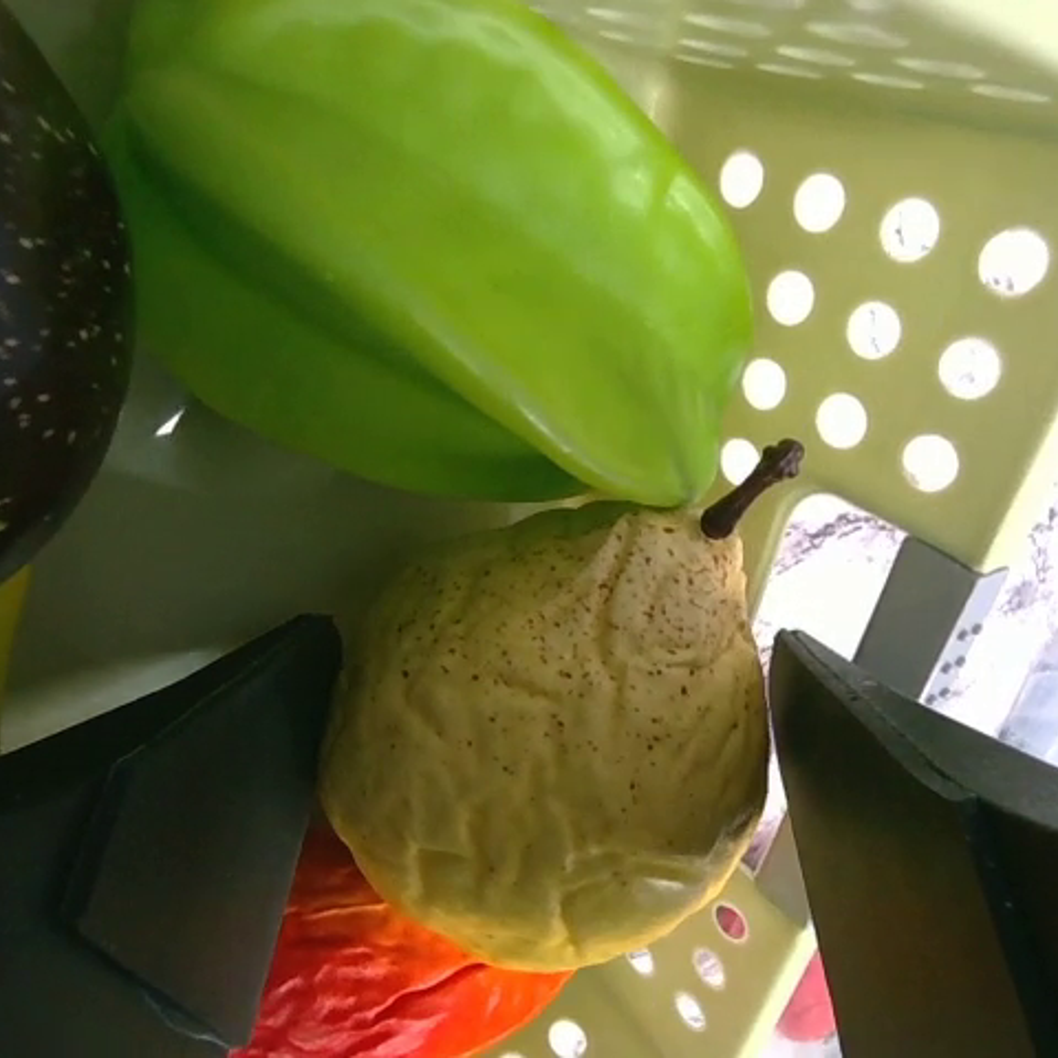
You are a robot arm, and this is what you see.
Does a 0.03 metres opening suffice to grasp the pear @ (545,770) across its width? Return a boolean.
False
Give the depth of the pear @ (545,770) relative to the camera.
About 0.106 metres
What's the distance from my viewpoint to the red vegetable @ (364,981)?
About 0.134 metres
